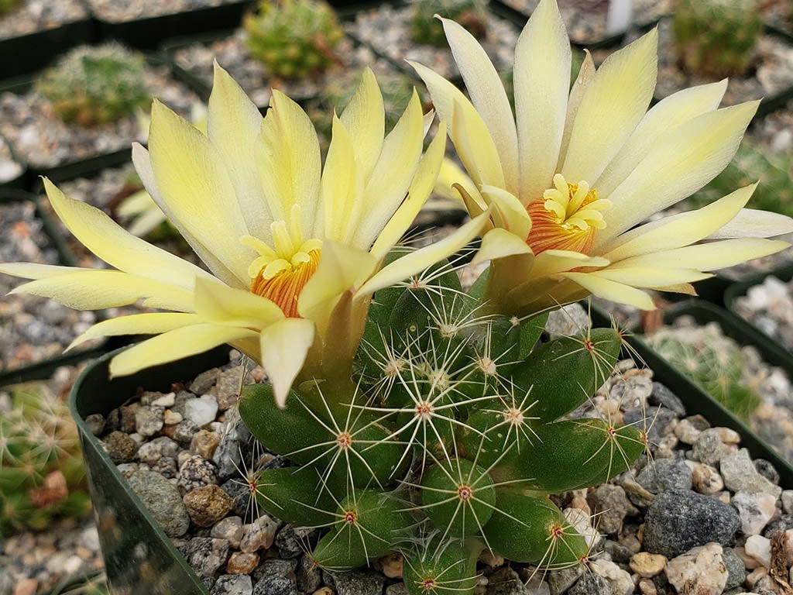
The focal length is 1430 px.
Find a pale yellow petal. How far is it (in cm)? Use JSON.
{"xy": [197, 189], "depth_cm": 16.7}
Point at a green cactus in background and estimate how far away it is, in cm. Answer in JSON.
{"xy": [712, 364], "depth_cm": 27.8}
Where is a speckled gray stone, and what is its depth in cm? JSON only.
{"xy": [161, 501], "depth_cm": 19.1}
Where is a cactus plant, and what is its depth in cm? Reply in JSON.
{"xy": [442, 438], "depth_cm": 17.2}
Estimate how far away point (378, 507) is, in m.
0.171
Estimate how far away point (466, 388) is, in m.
0.176
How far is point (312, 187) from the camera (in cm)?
17.0
